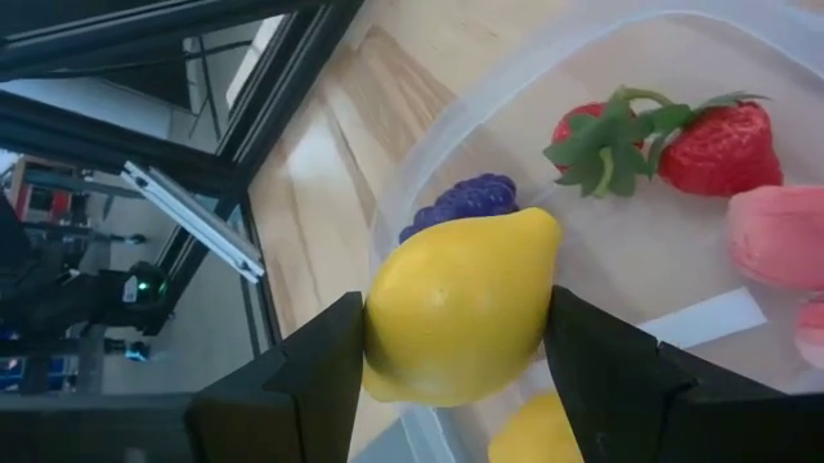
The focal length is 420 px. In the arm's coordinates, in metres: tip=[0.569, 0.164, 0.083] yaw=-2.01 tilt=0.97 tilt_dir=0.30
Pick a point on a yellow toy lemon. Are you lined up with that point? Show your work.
Yellow toy lemon: pixel (460, 306)
Spot straight below the gripper: (454, 305)
Gap right in the image ≈ 0.013 m
Gap up in the image ≈ -0.003 m
Image right, in the arm's axes = (cos(yaw), sin(yaw)) = (cos(-2.01), sin(-2.01)) = (-0.425, -0.905)
Image up, in the arm's axes = (-sin(yaw), cos(yaw)) = (0.905, -0.425)
Move = gap right × image right + gap up × image up = 0.013 × (-0.425, -0.905) + (-0.003) × (0.905, -0.425) = (-0.008, -0.010) m
New position = tip + move = (0.569, 0.164) + (-0.008, -0.010) = (0.561, 0.154) m
Length of the move = √((-0.008)² + (-0.010)²) = 0.013 m
Lined up (within 0.02 m)? 0.013 < 0.02, so yes
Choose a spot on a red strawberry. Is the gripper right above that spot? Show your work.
Red strawberry: pixel (702, 142)
Spot straight below the gripper: (454, 305)
Gap right in the image ≈ 0.053 m
Gap up in the image ≈ 0.050 m
Image right, in the arm's axes = (cos(yaw), sin(yaw)) = (cos(-2.01), sin(-2.01)) = (-0.425, -0.905)
Image up, in the arm's axes = (-sin(yaw), cos(yaw)) = (0.905, -0.425)
Move = gap right × image right + gap up × image up = 0.053 × (-0.425, -0.905) + 0.050 × (0.905, -0.425) = (0.023, -0.069) m
New position = tip + move = (0.569, 0.164) + (0.023, -0.069) = (0.592, 0.095) m
Length of the move = √(0.023² + (-0.069)²) = 0.073 m
Lined up (within 0.02 m)? 0.073 ≥ 0.02, so no
